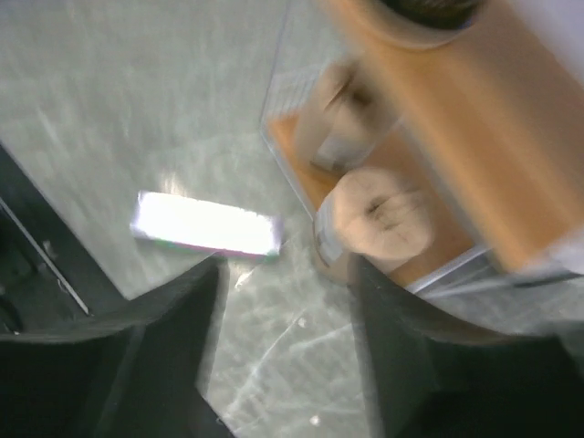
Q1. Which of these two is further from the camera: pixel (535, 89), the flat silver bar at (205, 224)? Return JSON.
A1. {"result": "flat silver bar at (205, 224)"}

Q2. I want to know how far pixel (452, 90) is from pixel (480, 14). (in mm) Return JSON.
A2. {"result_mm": 99}

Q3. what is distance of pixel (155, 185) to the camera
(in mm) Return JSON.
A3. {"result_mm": 452}

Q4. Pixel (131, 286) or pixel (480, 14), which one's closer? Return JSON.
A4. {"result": "pixel (480, 14)"}

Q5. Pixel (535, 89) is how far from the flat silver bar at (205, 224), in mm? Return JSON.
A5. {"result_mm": 340}

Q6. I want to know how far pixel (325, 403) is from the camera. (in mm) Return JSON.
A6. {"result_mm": 408}

